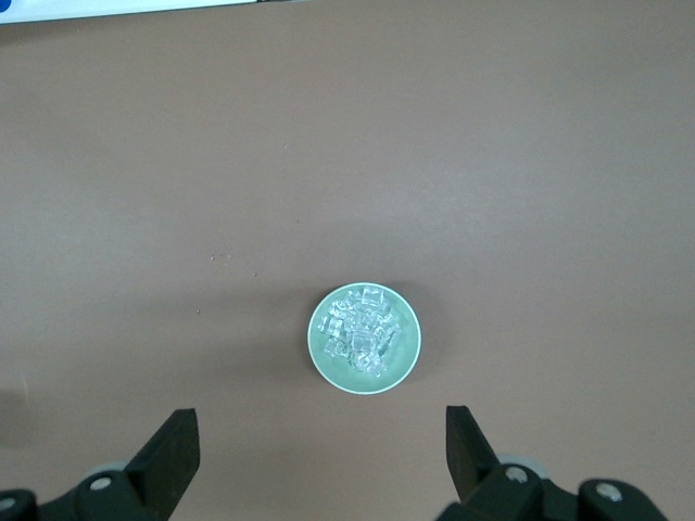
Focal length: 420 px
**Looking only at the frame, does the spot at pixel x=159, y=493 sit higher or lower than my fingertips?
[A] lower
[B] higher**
[A] lower

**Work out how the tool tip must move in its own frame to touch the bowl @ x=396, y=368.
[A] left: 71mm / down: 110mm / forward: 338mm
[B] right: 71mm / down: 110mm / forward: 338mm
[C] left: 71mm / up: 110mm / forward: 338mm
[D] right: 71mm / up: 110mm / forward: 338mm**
[B] right: 71mm / down: 110mm / forward: 338mm

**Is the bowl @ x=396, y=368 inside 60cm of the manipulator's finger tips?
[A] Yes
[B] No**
[A] Yes

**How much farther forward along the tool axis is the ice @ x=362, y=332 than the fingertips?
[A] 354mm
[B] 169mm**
[A] 354mm

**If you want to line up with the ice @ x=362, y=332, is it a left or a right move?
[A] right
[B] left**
[A] right

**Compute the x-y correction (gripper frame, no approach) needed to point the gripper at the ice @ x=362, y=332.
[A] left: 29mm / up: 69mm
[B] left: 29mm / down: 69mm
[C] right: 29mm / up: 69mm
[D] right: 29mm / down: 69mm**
[D] right: 29mm / down: 69mm

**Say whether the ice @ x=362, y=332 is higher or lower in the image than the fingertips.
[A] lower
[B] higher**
[B] higher

